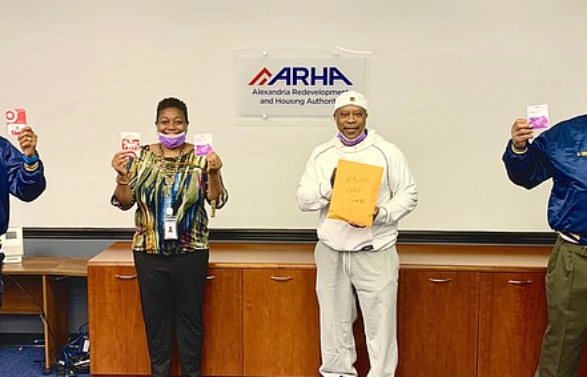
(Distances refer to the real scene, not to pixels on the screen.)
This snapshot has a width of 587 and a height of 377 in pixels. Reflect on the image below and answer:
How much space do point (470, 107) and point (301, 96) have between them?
1066 millimetres

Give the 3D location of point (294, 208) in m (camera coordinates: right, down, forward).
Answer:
(0.01, 0.13, 4.62)

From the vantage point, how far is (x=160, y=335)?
3.85m

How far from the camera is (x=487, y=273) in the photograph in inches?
156

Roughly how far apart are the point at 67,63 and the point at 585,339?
347 centimetres

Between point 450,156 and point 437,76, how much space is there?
0.51m

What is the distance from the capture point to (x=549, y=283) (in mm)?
3573

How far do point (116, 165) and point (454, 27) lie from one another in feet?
7.37

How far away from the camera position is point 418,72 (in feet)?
14.7

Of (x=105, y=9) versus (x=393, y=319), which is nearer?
(x=393, y=319)

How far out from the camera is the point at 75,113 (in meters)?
4.65

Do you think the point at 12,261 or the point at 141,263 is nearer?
the point at 141,263

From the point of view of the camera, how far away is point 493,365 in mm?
4031

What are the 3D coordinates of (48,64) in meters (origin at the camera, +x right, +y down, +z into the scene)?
(-1.59, -0.80, 4.62)

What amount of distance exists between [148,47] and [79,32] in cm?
46

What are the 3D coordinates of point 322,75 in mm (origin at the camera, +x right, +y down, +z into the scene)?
(185, -713, 4500)

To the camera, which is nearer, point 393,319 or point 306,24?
point 393,319

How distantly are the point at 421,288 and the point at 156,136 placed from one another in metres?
1.96

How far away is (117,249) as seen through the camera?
4490mm

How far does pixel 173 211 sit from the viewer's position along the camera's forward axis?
3.67 m

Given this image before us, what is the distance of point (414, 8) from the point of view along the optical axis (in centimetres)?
444
